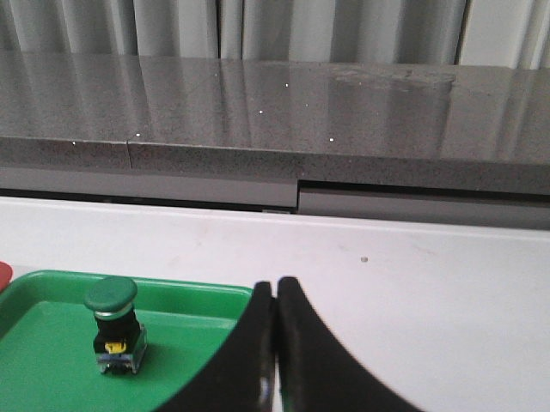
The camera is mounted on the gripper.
Query: What's the straight distance from the point at 496,69 over to the point at 162,300? (in millimetres) Digits only.
Result: 949
Query: Give me the depth of the point at 85,382. (in millimetres) Digits only.
Result: 343
Query: I'm trying to tell which is farther from the camera, the point at 496,69 or the point at 162,300.
Result: point at 496,69
Query: Any idea how far the point at 472,68 is from the point at 209,49? (in millimetres) Digits only.
Result: 626
